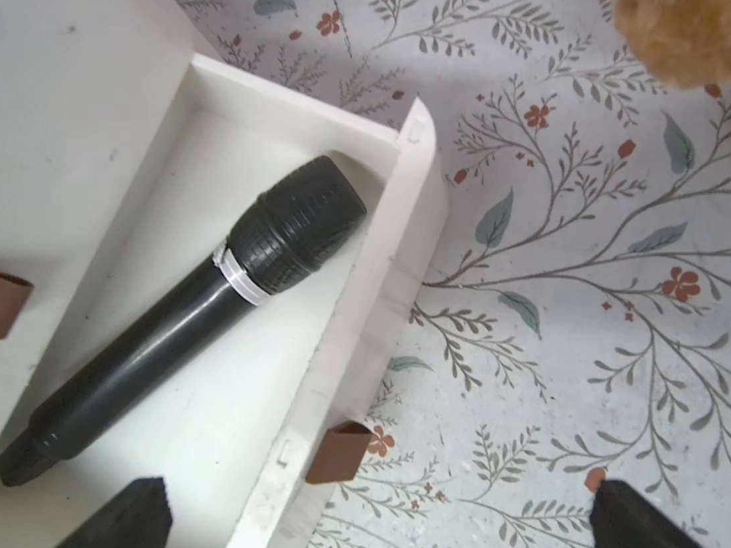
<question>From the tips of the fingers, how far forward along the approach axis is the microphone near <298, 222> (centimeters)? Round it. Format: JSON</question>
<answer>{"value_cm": 13}</answer>
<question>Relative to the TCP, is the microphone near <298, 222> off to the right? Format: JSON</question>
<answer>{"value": false}</answer>
